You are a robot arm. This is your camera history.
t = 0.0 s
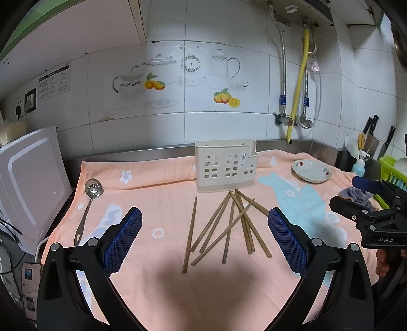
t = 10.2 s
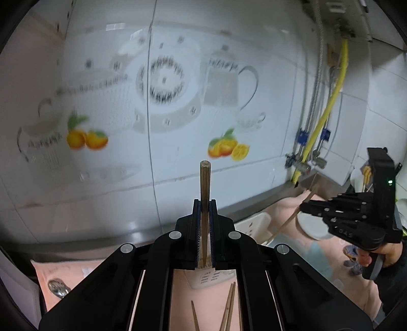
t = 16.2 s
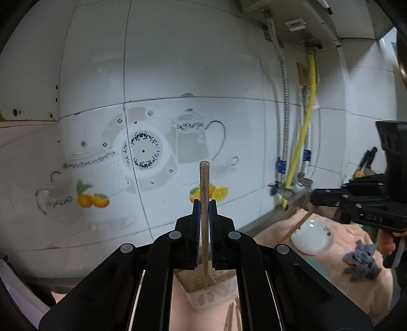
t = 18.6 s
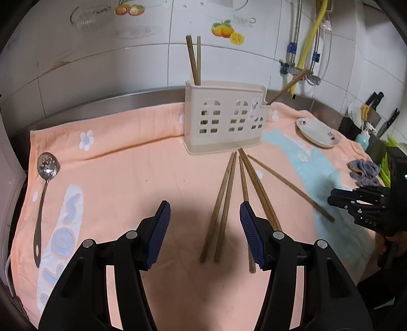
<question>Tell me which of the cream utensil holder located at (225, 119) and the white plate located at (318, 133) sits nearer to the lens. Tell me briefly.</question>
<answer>Closer: the cream utensil holder</answer>
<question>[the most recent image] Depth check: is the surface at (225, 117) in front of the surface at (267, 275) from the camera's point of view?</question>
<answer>no</answer>
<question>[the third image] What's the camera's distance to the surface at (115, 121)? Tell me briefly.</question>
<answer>About 22.1 centimetres.</answer>
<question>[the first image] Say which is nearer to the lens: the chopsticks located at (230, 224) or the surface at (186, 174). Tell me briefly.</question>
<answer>It looks like the chopsticks located at (230, 224) is nearer.</answer>
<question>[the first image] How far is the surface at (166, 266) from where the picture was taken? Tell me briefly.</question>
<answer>Looks like 23.2 centimetres.</answer>
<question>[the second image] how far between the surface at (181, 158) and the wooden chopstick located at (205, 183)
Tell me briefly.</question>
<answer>About 15.3 centimetres.</answer>
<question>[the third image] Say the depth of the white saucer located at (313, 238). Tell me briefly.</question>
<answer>About 43.7 centimetres.</answer>
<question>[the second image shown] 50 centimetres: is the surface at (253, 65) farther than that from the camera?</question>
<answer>no</answer>
